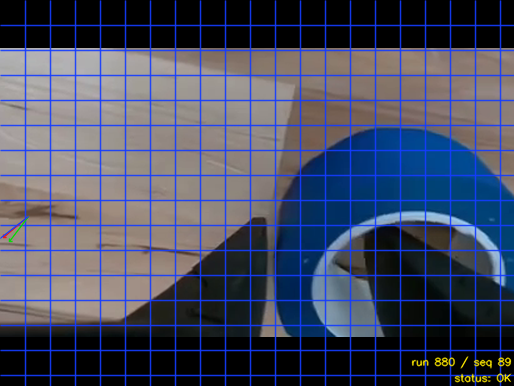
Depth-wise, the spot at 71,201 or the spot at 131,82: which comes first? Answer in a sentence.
That would be the spot at 131,82.

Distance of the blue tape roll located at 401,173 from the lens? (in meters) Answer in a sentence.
The blue tape roll located at 401,173 sits about 0.088 metres away.

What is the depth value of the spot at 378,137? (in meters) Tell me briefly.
Depth: 0.098 metres.

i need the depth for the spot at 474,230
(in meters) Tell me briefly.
About 0.091 metres from the camera.

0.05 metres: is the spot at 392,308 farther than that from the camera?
Yes

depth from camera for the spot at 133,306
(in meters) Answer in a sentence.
I'd say 0.141 metres.

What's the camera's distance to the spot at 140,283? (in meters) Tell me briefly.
Depth: 0.135 metres.

